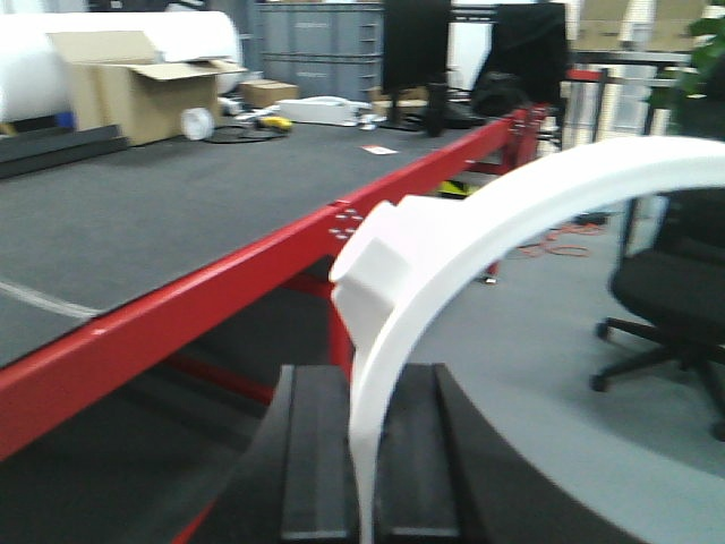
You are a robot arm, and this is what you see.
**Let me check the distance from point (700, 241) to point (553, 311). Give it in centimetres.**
60.2 cm.

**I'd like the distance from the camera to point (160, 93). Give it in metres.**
1.800 m.

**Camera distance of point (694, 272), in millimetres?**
1694 mm.

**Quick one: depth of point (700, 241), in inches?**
69.6 in.

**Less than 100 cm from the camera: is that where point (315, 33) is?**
No.

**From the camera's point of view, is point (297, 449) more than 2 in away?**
Yes.

